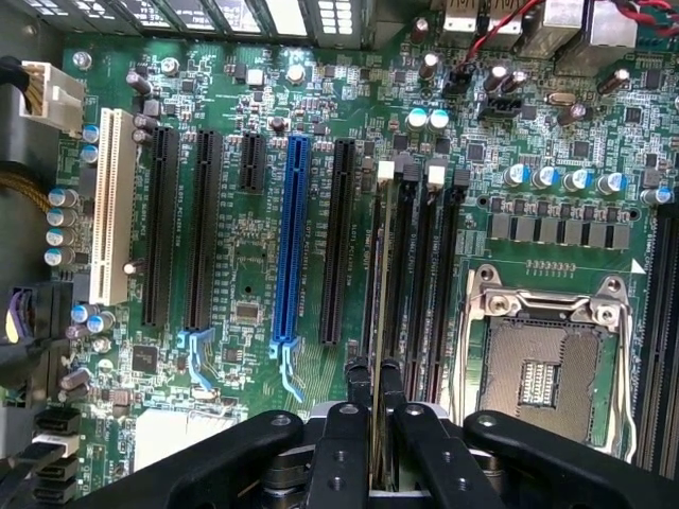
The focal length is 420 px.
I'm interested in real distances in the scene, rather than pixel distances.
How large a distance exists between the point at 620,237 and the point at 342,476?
0.17 m

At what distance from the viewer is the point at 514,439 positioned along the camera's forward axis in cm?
9.5

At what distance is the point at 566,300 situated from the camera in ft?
0.61

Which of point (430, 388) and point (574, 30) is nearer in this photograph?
point (574, 30)

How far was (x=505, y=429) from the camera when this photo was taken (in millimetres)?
100

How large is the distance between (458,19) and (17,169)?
198 mm

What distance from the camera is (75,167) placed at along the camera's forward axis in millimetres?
196

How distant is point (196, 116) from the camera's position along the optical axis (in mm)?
192

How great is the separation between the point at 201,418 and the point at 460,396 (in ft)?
0.40

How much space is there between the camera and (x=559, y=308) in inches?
7.29

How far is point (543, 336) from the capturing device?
18.6cm

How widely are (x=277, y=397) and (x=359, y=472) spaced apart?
0.12 m

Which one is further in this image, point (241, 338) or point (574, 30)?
point (241, 338)

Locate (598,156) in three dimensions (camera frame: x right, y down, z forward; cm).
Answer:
(11.6, -4.6, 18.4)

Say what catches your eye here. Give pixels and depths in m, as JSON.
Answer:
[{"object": "ram", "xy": [379, 265], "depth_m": 0.188}, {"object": "processor socket", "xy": [546, 365], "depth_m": 0.187}]

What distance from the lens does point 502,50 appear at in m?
0.18

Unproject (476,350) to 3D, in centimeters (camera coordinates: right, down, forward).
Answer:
(6.3, 4.1, 18.9)
